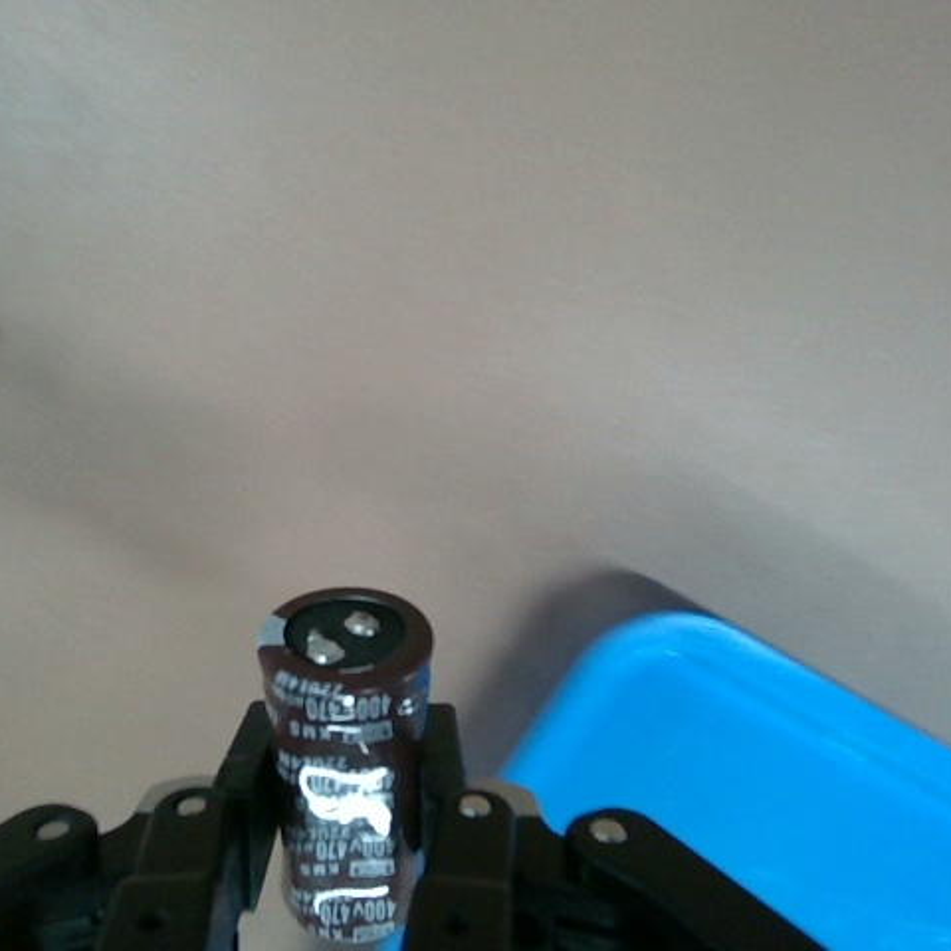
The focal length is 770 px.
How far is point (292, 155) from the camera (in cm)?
24.7
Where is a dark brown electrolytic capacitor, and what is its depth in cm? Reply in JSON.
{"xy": [347, 761], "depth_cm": 12.5}
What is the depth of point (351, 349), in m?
0.26
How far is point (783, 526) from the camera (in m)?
0.28
